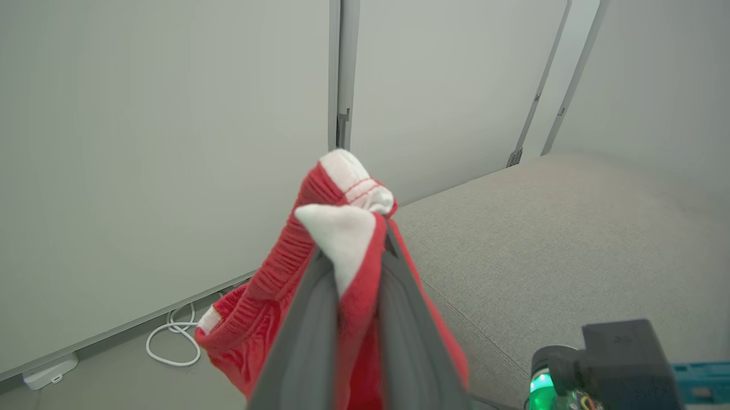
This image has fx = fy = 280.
**Distance from camera to pixel (613, 189): does it exceed 300 mm?
(1) No
(2) Yes**
(2) Yes

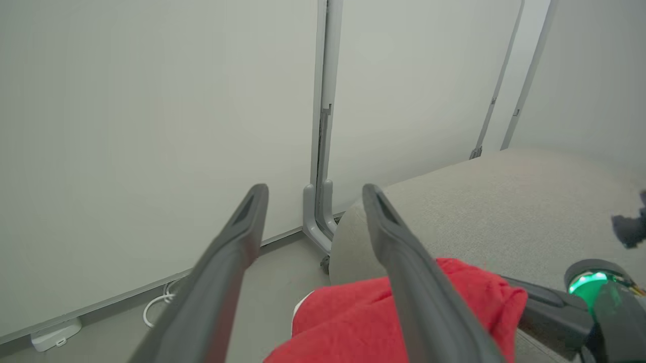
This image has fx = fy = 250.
**Distance from camera to pixel (488, 252): does it exceed 200 mm?
(1) No
(2) Yes**
(2) Yes

